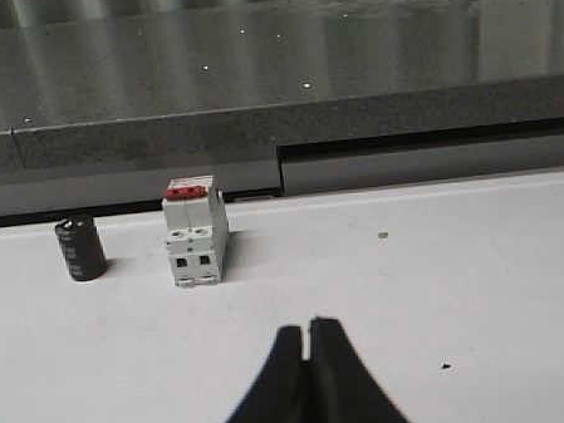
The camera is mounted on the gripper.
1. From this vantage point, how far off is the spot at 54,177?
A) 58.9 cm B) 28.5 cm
A
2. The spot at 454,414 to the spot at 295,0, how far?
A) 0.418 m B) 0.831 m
B
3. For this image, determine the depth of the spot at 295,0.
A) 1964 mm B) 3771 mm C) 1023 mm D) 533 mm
C
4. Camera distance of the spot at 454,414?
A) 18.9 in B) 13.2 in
B
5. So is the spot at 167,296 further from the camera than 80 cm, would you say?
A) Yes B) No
B
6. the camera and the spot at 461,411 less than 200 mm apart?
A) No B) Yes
A
